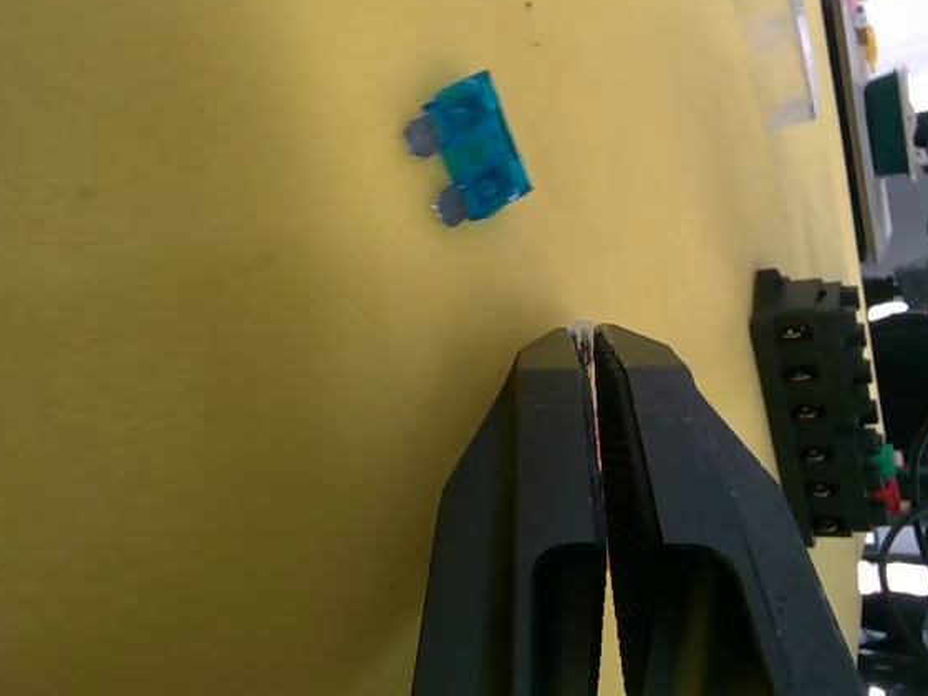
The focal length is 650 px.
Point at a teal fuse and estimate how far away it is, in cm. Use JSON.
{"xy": [461, 125], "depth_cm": 9.0}
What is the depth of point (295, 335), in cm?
6.6
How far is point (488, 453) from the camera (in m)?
0.073
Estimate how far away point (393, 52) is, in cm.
8.4
